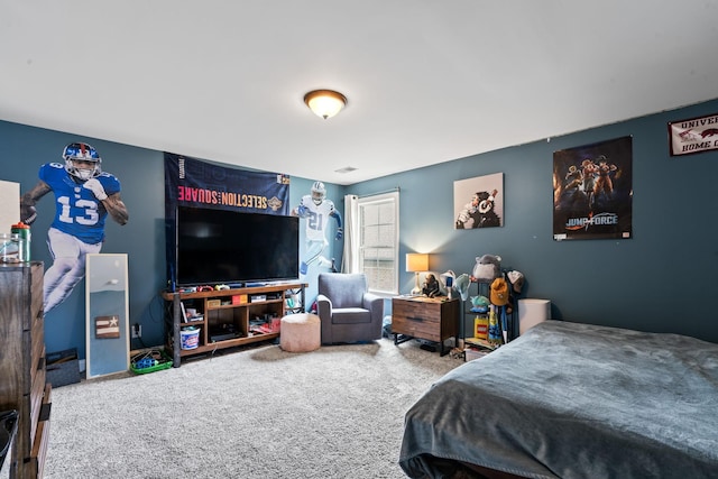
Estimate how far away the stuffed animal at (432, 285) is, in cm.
421.5
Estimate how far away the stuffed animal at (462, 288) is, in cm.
386.3
